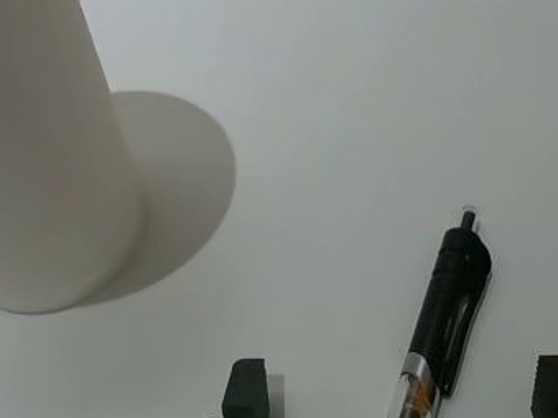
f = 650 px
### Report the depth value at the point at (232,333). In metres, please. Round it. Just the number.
0.20

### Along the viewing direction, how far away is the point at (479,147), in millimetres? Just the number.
226

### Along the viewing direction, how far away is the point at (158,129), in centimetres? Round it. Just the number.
25

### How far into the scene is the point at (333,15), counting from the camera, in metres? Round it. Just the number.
0.28

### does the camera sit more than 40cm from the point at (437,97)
No

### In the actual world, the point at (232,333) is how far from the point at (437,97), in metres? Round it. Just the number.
0.12

